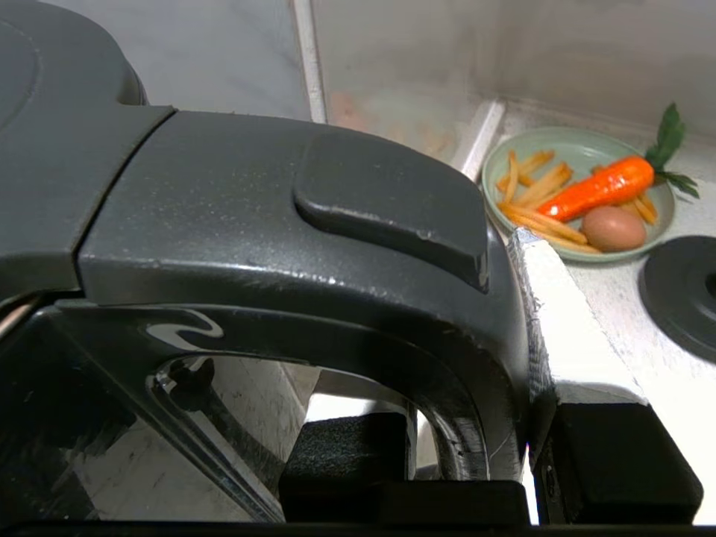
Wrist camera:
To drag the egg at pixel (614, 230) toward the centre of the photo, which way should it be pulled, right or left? Left
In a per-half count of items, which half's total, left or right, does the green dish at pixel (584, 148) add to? Right
